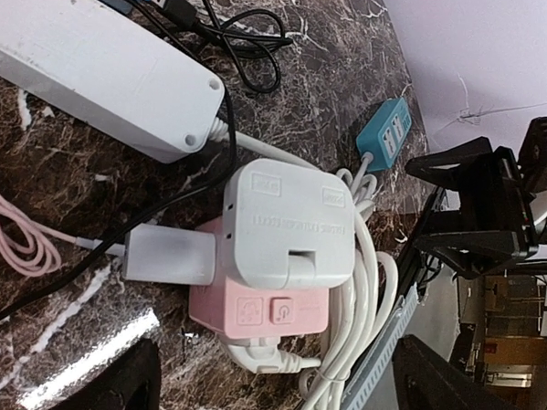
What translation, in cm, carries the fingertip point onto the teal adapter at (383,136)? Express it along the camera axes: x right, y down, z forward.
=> (13.0, -12.2, 27.1)
